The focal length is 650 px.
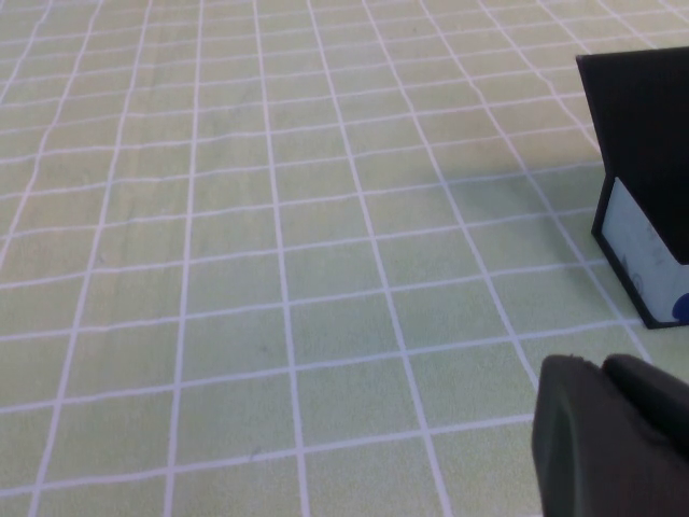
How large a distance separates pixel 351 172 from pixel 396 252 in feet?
0.250

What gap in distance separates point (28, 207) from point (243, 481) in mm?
232

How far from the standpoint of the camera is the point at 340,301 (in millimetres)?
306

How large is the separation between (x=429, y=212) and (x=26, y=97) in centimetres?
32.5

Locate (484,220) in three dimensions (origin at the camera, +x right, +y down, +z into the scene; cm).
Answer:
(7.6, -2.5, 34.2)

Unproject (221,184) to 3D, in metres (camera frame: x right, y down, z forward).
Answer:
(-0.070, -0.049, 0.383)

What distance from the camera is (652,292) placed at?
0.277m

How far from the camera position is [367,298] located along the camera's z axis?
30.6cm

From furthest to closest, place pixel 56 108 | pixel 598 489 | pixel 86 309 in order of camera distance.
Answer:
pixel 56 108
pixel 86 309
pixel 598 489

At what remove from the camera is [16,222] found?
370mm

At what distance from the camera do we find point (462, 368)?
0.890ft

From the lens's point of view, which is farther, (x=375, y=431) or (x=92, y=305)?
(x=92, y=305)

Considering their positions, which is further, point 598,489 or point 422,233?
point 422,233

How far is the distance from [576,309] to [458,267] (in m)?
0.057

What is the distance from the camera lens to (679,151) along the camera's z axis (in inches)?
11.15

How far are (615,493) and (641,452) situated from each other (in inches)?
0.46

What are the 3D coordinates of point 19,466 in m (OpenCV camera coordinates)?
(-0.124, 0.077, 0.253)

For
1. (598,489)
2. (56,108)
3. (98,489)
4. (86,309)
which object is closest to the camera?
(598,489)

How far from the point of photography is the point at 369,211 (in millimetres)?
355

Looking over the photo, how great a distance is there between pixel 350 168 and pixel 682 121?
0.176 metres

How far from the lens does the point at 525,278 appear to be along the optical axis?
307mm

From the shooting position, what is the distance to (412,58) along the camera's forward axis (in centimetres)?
48.5
